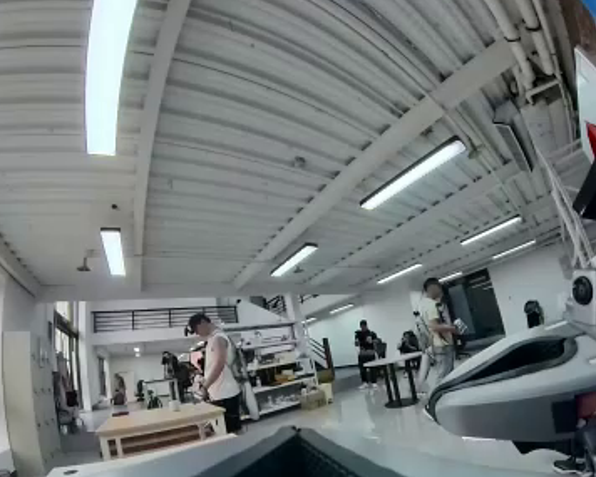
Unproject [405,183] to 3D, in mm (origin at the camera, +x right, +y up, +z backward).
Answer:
(1061, 578, -2474)

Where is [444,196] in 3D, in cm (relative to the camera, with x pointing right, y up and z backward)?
(220.2, 71.6, -364.4)

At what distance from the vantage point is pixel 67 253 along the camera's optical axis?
109.48 inches

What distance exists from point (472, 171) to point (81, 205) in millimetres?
4673

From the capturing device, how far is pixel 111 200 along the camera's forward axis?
91.01 inches

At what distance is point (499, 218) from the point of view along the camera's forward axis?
457.3 cm

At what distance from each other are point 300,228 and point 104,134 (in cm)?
254.8

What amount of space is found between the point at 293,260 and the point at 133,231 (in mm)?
2247

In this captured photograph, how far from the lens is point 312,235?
408.7cm

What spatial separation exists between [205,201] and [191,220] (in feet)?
1.256

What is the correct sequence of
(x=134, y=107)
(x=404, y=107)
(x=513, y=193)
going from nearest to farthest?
(x=134, y=107) < (x=404, y=107) < (x=513, y=193)

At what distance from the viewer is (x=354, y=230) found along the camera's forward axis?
4.188 metres

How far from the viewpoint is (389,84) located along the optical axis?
191.0cm

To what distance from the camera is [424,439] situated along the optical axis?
1841mm

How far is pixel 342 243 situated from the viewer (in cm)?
454.0

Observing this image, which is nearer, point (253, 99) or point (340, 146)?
point (253, 99)

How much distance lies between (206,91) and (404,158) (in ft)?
6.810

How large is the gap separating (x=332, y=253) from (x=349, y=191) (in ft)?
6.826

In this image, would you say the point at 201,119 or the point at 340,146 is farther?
the point at 340,146

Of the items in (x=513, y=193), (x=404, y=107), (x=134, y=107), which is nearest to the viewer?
(x=134, y=107)

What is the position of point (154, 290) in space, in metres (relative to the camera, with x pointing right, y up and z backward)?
(-2.706, -0.876, -4.310)

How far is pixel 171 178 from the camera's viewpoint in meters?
2.338

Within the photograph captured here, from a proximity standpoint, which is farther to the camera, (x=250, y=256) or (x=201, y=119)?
(x=250, y=256)
